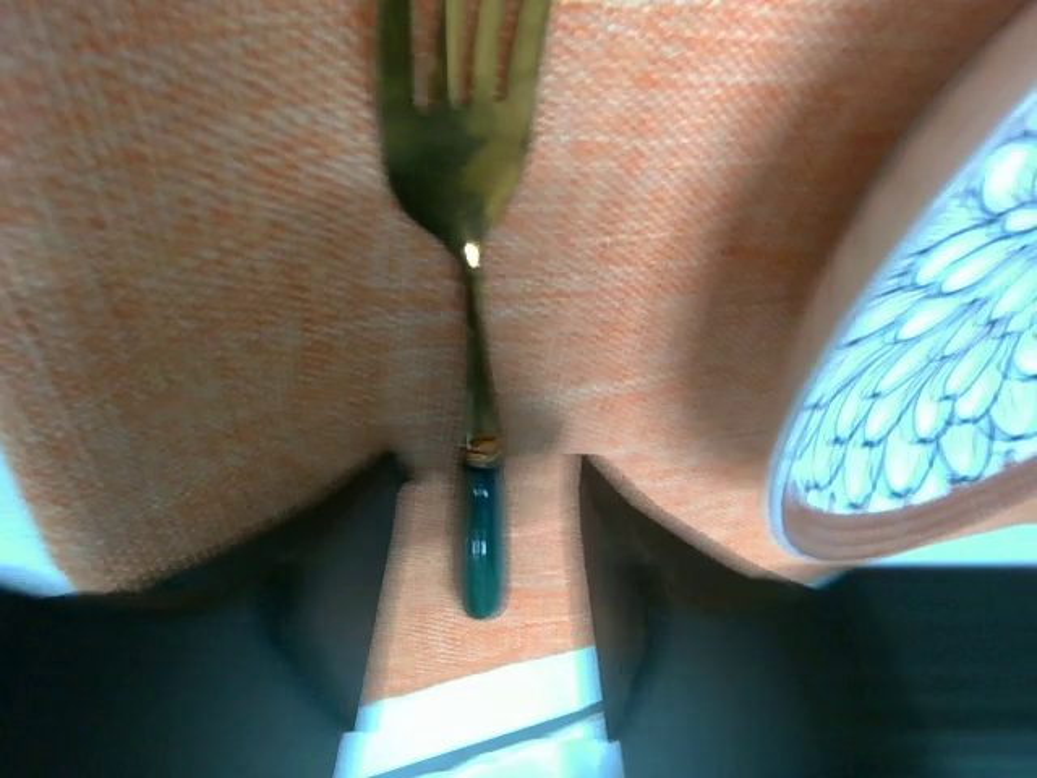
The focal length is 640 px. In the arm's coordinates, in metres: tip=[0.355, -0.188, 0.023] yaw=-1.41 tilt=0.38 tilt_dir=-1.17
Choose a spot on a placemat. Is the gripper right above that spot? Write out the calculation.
Placemat: at (245, 245)
Where the gripper would land: (483, 466)
Error right in the picture ≈ -0.034 m
Error up in the picture ≈ 0.068 m
Picture right, in the arm's axes = (cos(yaw), sin(yaw)) = (cos(-1.41), sin(-1.41)) = (0.160, -0.987)
Picture up, in the arm's axes = (-sin(yaw), cos(yaw)) = (0.987, 0.160)
Move = error right × picture right + error up × picture up = -0.034 × (0.160, -0.987) + 0.068 × (0.987, 0.160) = (0.062, 0.044) m
New position = tip + move = (0.355, -0.188) + (0.062, 0.044) = (0.417, -0.144) m
Distance to move = √(0.062² + 0.044²) = 0.076 m
Lined up (within 0.02 m)? 0.076 ≥ 0.02, so no
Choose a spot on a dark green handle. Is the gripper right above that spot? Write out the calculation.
Dark green handle: at (483, 543)
Where the gripper would land: (483, 466)
Error right in the picture ≈ -0.003 m
Error up in the picture ≈ -0.024 m
Picture right, in the arm's axes = (cos(yaw), sin(yaw)) = (cos(-1.41), sin(-1.41)) = (0.160, -0.987)
Picture up, in the arm's axes = (-sin(yaw), cos(yaw)) = (0.987, 0.160)
Move = error right × picture right + error up × picture up = -0.003 × (0.160, -0.987) + (-0.024) × (0.987, 0.160) = (-0.024, -0.001) m
New position = tip + move = (0.355, -0.188) + (-0.024, -0.001) = (0.331, -0.189) m
Distance to move = √((-0.024)² + (-0.001)²) = 0.024 m
Lined up (within 0.02 m)? 0.024 ≥ 0.02, so no
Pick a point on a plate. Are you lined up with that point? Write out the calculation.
Plate: at (924, 389)
Where the gripper would land: (483, 466)
Error right in the picture ≈ 0.138 m
Error up in the picture ≈ -0.016 m, after correcting for the viewing angle (in raw pixels, the point is above the landing spot)
Picture right, in the arm's axes = (cos(yaw), sin(yaw)) = (cos(-1.41), sin(-1.41)) = (0.160, -0.987)
Picture up, in the arm's axes = (-sin(yaw), cos(yaw)) = (0.987, 0.160)
Move = error right × picture right + error up × picture up = 0.138 × (0.160, -0.987) + (-0.016) × (0.987, 0.160) = (0.006, -0.139) m
New position = tip + move = (0.355, -0.188) + (0.006, -0.139) = (0.361, -0.327) m
Distance to move = √(0.006² + (-0.139)²) = 0.139 m
Lined up (within 0.02 m)? 0.139 ≥ 0.02, so no
